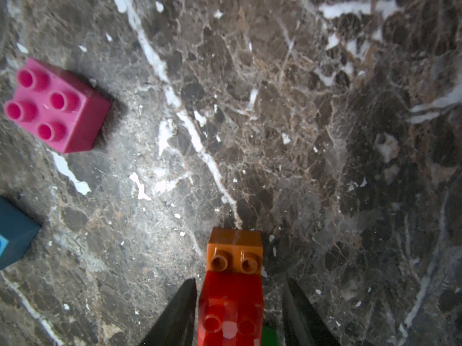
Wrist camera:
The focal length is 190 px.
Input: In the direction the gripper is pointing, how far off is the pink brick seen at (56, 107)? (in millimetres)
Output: I'd say 35mm.
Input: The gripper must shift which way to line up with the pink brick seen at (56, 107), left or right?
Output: The pink brick seen at (56, 107)? left.
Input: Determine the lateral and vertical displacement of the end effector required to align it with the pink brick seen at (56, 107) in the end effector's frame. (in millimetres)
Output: Move the gripper 88mm left and 74mm up.
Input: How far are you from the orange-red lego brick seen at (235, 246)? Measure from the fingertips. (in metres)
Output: I estimate 0.02m.
